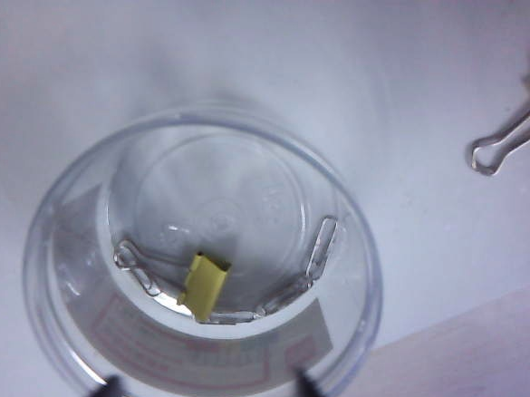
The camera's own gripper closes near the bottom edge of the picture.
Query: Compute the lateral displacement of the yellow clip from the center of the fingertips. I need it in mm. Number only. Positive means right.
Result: -9
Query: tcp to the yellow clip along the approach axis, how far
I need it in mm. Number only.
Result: 74
